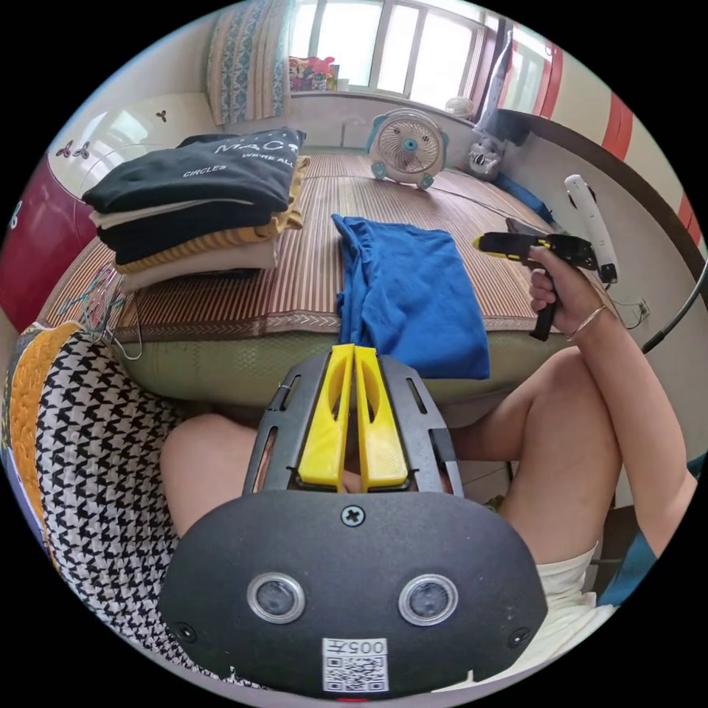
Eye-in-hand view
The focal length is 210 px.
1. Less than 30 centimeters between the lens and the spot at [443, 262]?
no
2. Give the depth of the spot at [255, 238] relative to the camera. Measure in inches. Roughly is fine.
9
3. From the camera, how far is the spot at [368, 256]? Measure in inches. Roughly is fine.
14
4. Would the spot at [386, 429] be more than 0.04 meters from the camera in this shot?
yes
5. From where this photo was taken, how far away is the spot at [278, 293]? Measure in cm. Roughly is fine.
31
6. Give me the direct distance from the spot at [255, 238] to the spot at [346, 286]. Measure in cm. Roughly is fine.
16
